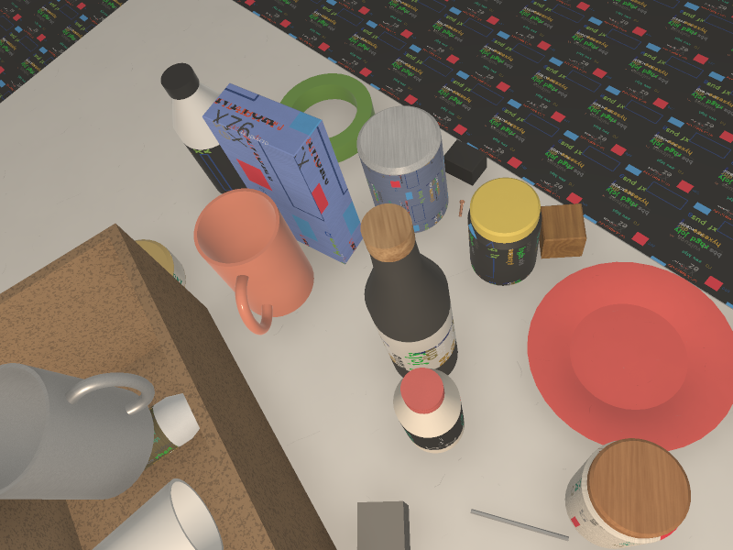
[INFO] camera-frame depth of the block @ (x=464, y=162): 61 cm.
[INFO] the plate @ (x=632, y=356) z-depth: 52 cm.
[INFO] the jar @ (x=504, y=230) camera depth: 49 cm.
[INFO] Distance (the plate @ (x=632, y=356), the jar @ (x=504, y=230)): 16 cm.
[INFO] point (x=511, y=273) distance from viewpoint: 54 cm.
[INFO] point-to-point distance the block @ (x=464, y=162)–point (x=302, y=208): 18 cm.
